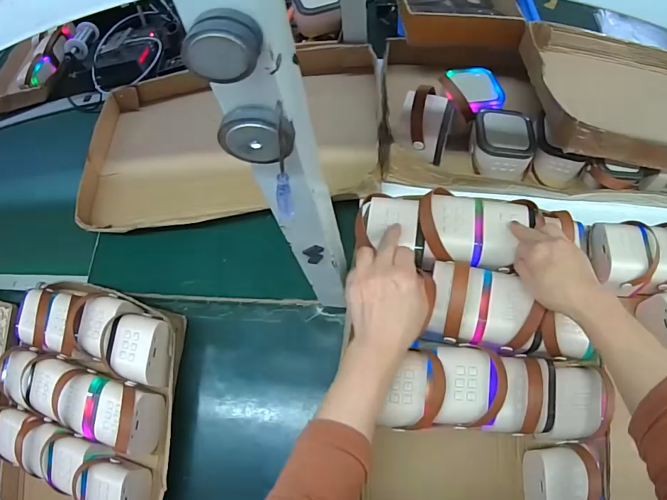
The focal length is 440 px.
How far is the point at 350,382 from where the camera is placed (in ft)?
1.30

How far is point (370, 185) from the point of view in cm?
59.4

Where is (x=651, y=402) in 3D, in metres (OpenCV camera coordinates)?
(0.256, 0.120, 0.268)

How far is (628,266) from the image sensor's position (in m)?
0.52

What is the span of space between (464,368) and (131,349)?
41.2cm

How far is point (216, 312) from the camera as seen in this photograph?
604 mm

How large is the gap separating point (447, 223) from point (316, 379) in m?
0.26

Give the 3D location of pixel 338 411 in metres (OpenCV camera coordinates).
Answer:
(0.002, 0.148, 0.383)

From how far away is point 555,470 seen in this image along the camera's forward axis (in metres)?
0.38

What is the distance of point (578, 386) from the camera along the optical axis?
16.38 inches

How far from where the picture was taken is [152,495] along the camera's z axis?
512mm

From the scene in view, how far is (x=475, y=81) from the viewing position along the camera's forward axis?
0.62 meters

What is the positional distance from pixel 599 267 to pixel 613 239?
0.18 m

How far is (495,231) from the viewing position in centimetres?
49.7

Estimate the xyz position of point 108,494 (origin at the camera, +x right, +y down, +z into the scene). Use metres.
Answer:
(-0.304, 0.300, 0.443)

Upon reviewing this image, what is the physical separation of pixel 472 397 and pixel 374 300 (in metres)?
0.15
